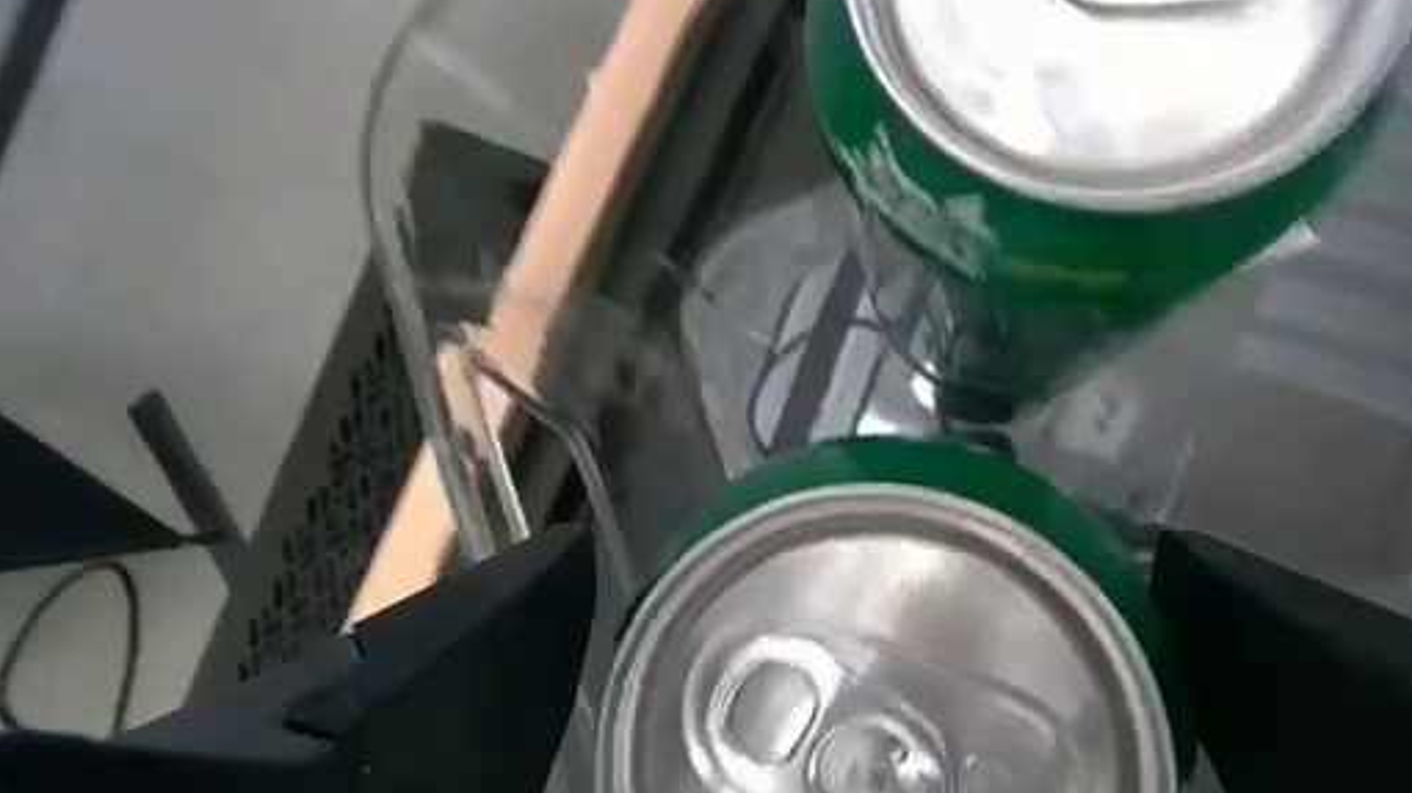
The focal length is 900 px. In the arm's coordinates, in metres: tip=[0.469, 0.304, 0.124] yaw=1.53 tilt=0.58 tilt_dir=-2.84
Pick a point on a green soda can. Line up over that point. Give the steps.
Green soda can: pixel (871, 741)
Going straight down, the gripper lands at: (882, 573)
Error right in the picture ≈ 0.003 m
Error up in the picture ≈ -0.014 m
Picture right, in the arm's axes = (cos(yaw), sin(yaw)) = (cos(1.53), sin(1.53)) = (0.041, 0.999)
Picture up, in the arm's axes = (-sin(yaw), cos(yaw)) = (-0.999, 0.041)
Move = error right · picture right + error up · picture up = 0.003 · (0.041, 0.999) + (-0.014) · (-0.999, 0.041) = (0.014, 0.002) m
Target = tip + move = (0.469, 0.304) + (0.014, 0.002) = (0.483, 0.306) m
Length of the move = √(0.014² + 0.002²) = 0.014 m
Lined up to begin with (within 0.02 m)? 0.014 < 0.02, so yes
